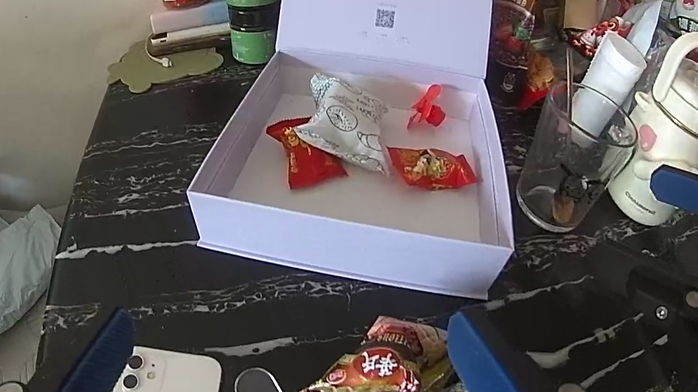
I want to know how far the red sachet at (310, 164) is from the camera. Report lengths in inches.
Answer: 13.7 inches from the camera.
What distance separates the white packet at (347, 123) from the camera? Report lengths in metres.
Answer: About 0.332 metres.
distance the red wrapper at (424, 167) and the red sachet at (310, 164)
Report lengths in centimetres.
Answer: Looks like 9.7 centimetres.
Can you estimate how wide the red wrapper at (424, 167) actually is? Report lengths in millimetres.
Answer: 36 millimetres wide.
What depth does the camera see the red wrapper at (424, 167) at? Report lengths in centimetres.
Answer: Close to 32.6 centimetres.
